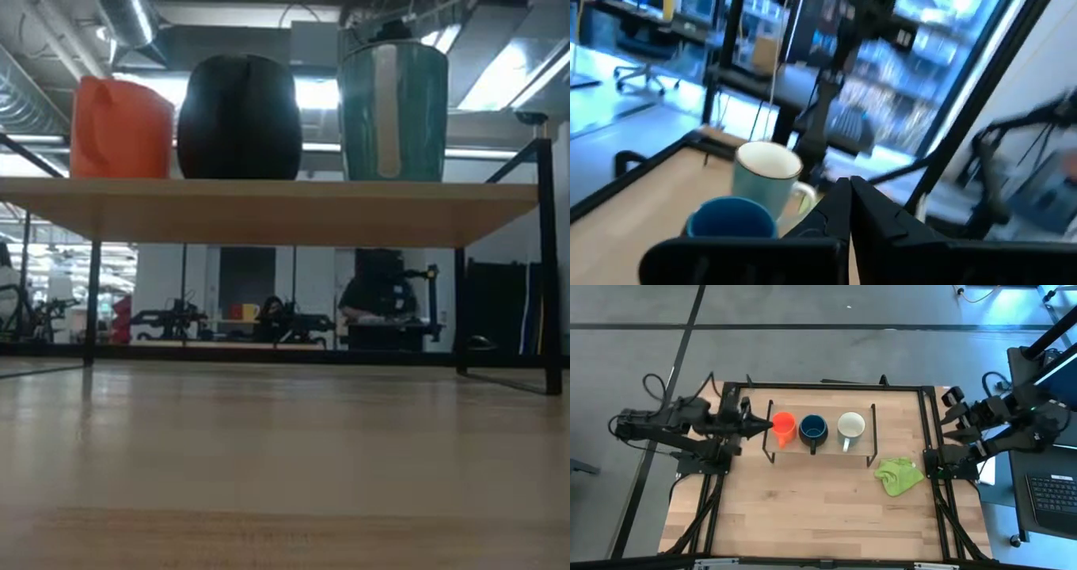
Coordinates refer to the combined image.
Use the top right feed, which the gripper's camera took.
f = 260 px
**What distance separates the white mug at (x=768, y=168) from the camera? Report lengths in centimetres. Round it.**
About 35 cm from the camera.

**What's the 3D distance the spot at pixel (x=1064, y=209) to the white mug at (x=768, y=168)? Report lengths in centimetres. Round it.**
~343 cm

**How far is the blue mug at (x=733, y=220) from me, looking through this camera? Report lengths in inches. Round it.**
Depth: 12 in.

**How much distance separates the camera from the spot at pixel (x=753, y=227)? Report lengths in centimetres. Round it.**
It's about 30 cm away.

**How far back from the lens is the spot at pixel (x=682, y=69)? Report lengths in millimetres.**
Maybe 3260 mm.

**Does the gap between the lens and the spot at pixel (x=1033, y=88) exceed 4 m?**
no

